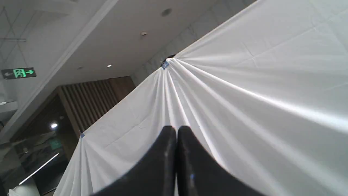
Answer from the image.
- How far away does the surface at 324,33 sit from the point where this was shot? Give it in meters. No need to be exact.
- 1.01m from the camera.
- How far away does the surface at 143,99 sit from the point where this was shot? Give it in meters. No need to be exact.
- The camera is 1.43m from the surface at 143,99.
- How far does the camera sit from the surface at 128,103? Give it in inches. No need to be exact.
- Roughly 60in from the viewpoint.
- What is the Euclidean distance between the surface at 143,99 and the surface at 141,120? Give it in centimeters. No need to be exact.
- Approximately 13cm.
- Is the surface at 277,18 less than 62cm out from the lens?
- No.
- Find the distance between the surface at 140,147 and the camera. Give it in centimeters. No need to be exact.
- 147cm from the camera.
